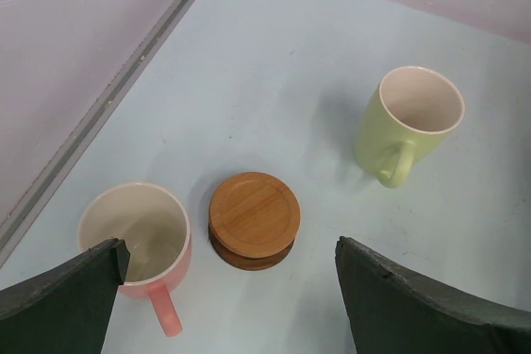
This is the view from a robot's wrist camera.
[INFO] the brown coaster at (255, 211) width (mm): 87
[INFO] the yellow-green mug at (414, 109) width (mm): 77
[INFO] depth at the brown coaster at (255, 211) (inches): 14.3
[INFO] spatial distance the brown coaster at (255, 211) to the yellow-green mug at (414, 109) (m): 0.201
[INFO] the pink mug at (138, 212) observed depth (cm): 31.5
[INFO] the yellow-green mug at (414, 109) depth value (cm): 38.4
